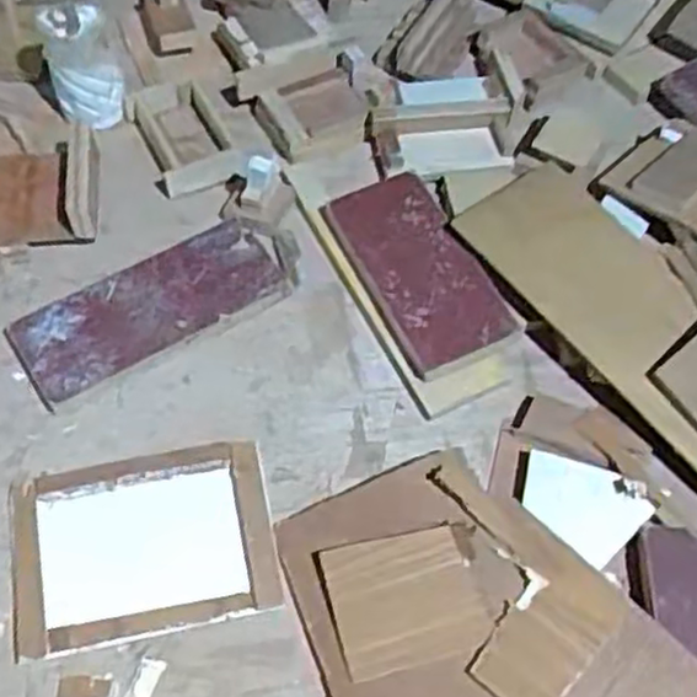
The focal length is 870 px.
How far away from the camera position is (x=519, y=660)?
1.912 feet

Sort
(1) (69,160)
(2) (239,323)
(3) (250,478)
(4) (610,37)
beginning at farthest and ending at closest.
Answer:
(4) (610,37), (1) (69,160), (2) (239,323), (3) (250,478)

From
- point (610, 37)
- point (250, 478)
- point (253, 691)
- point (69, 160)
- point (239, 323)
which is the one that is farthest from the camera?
point (610, 37)

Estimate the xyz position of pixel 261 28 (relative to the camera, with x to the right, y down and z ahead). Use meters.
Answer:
(-0.094, -0.343, 0.938)

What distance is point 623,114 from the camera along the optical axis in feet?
2.848

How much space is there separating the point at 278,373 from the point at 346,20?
17.61 inches

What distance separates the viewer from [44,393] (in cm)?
70.0

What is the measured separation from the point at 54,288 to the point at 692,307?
55.2 centimetres

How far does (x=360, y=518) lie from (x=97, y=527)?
20.5 cm

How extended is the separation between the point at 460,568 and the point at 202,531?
0.670 ft

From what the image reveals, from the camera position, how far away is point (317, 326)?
754mm

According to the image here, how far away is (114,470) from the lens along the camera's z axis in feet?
2.176

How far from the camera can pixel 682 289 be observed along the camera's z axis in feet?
2.495

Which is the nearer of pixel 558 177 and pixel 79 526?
pixel 79 526

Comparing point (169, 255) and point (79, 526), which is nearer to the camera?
point (79, 526)

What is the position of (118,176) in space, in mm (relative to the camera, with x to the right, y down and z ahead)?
(-225, -168, 854)

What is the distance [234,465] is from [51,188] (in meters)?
0.316

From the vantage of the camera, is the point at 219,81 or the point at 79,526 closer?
the point at 79,526

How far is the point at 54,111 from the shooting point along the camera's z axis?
34.57 inches

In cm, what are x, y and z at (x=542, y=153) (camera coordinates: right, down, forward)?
(18.4, -18.5, 82.6)

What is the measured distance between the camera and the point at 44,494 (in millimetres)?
652

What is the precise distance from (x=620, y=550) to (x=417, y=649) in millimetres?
174

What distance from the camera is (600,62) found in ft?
2.946
